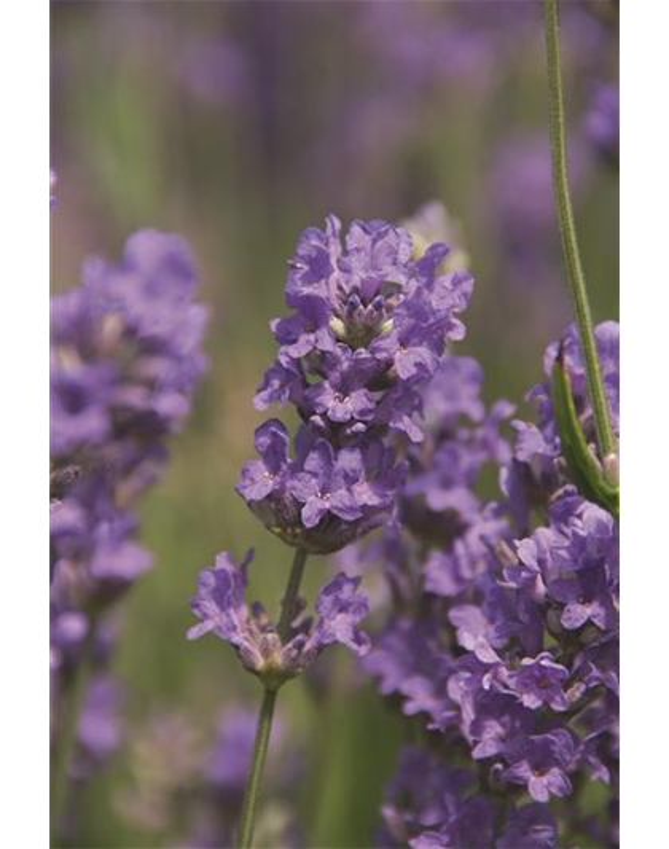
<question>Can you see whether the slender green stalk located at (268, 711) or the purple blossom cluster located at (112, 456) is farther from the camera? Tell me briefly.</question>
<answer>The purple blossom cluster, it's more distant.</answer>
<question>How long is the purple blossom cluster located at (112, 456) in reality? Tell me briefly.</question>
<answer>67 mm, roughly.</answer>
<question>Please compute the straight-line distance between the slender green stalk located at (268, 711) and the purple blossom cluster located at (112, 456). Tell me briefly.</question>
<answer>It comes to 63 mm.</answer>
